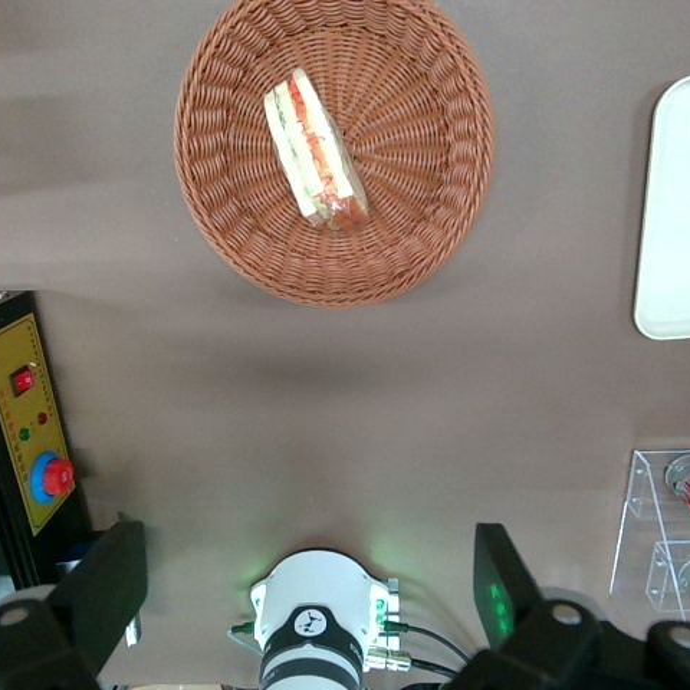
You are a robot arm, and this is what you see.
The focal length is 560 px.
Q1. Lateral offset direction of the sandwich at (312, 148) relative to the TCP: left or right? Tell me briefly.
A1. The sandwich at (312, 148) lies to the gripper's left.

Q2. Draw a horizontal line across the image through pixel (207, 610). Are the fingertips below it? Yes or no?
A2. No.

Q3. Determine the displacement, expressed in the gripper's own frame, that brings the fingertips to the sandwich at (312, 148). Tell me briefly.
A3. You'd move 2.3 centimeters left, 17.1 centimeters up and 34.1 centimeters forward.

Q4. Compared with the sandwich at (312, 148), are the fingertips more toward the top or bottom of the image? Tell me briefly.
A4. The fingertips are closer to the bottom edge than the sandwich at (312, 148).

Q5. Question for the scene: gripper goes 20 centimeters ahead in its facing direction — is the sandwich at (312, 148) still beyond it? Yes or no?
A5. yes

